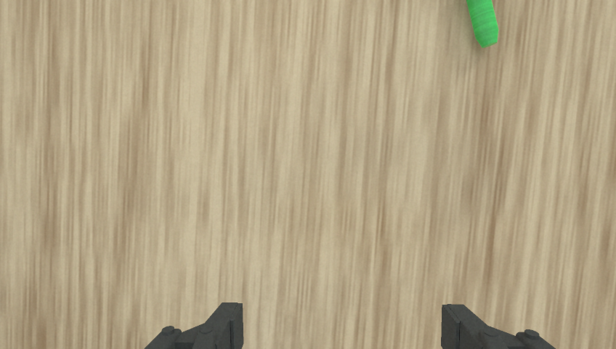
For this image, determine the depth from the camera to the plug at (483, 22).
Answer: Approx. 19.5 cm
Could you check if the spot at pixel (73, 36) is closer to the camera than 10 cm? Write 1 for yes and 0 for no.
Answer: 0
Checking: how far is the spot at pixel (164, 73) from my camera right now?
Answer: Approx. 21.8 cm
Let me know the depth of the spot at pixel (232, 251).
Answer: Approx. 22.3 cm
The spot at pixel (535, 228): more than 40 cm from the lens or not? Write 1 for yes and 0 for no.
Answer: 0
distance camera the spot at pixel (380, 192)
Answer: Approx. 21.6 cm
